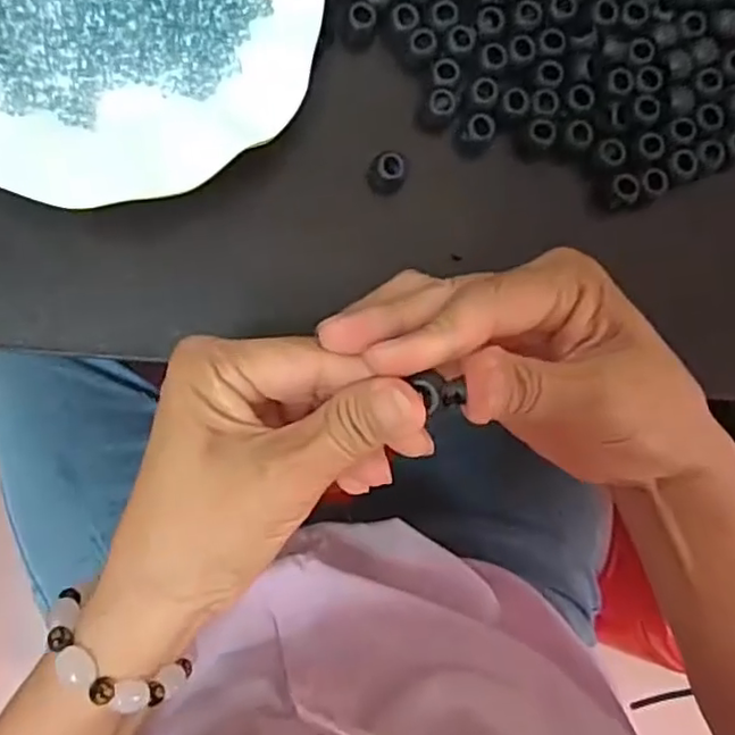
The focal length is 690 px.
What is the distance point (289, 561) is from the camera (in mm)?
361

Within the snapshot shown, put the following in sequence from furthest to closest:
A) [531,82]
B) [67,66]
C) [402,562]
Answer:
[402,562] → [531,82] → [67,66]

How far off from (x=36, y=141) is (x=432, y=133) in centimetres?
17.4

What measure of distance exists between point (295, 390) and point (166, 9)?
0.179 m

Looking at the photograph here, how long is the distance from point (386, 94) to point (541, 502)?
0.303 metres

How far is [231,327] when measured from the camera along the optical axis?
0.311 m

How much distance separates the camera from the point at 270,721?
293 millimetres

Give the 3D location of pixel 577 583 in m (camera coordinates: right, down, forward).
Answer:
(0.143, 0.150, 0.501)

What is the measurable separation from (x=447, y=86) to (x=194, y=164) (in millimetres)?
117

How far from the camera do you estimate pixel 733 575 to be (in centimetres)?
28.0

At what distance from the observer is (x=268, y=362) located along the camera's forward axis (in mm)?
220

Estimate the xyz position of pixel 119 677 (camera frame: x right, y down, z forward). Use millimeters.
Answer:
(-81, 100, 217)

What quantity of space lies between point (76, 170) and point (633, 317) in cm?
21.9

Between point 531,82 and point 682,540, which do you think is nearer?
point 682,540

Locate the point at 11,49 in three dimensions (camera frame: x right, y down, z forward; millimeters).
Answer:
(-150, -134, 275)

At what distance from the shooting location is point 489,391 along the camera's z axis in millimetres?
212

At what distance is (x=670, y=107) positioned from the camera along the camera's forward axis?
0.322m

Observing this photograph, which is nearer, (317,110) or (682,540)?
(682,540)

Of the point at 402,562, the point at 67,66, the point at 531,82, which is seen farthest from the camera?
the point at 402,562

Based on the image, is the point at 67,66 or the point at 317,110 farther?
the point at 317,110

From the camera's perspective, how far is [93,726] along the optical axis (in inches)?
9.37

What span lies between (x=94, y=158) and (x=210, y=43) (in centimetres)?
6.9

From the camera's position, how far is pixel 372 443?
0.718 ft
